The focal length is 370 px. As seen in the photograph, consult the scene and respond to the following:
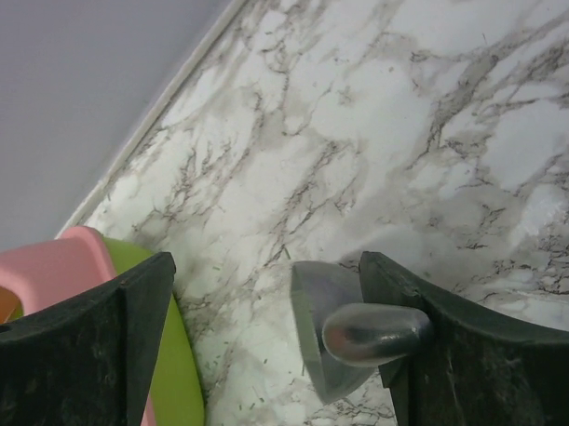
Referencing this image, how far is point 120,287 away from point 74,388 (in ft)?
0.10

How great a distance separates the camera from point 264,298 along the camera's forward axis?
0.33 meters

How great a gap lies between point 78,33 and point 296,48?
0.725 feet

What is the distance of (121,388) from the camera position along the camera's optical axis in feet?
0.33

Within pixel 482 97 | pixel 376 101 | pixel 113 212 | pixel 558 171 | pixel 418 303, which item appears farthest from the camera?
pixel 113 212

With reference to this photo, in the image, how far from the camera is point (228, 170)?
0.37 metres

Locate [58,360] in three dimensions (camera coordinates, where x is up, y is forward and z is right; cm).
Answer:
(-2.9, 7.0, -4.4)

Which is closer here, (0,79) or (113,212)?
(0,79)

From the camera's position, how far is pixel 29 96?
0.40 m

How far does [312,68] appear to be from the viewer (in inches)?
12.41

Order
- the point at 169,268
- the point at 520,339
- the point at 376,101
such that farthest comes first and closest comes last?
the point at 376,101
the point at 169,268
the point at 520,339

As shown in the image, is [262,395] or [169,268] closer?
[169,268]

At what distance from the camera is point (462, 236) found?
234 mm

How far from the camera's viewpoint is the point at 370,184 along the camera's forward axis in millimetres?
276

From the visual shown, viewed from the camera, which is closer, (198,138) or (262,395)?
(262,395)

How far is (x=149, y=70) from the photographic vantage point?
1.411 ft

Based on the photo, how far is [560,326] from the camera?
7.90 inches

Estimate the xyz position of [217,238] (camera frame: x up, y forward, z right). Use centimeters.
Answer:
(-2.6, 37.4, -6.8)

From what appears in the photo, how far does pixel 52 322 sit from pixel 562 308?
0.24m

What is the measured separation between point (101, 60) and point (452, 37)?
350 millimetres

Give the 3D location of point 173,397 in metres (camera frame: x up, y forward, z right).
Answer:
(-0.165, 0.324, -0.099)

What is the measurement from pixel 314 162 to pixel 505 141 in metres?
0.14

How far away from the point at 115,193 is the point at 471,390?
1.694 feet
